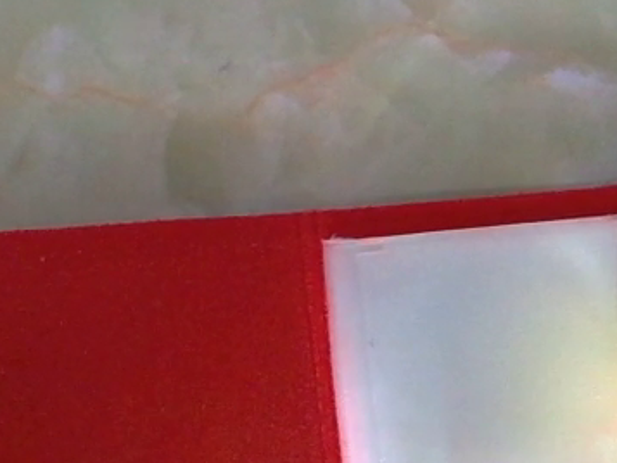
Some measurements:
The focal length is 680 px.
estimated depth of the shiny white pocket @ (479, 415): 134 millimetres.
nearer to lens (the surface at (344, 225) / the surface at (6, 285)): The surface at (6, 285).
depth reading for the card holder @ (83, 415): 108 millimetres.
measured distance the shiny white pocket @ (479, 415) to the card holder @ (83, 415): 75 millimetres.
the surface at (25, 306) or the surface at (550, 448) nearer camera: The surface at (25, 306).
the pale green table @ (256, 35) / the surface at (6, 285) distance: 62 millimetres.
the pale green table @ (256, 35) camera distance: 126 millimetres.
